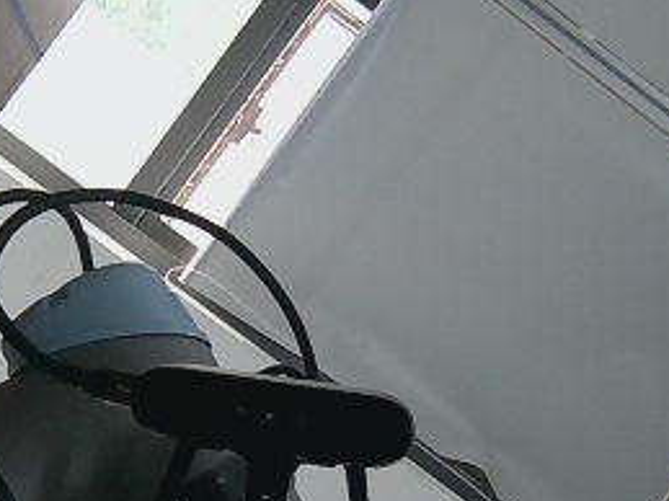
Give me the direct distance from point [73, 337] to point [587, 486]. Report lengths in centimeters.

around 234.9 cm

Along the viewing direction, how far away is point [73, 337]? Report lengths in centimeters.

around 46.2 cm

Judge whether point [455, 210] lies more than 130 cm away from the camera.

yes

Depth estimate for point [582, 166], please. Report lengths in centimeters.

around 269.8 cm

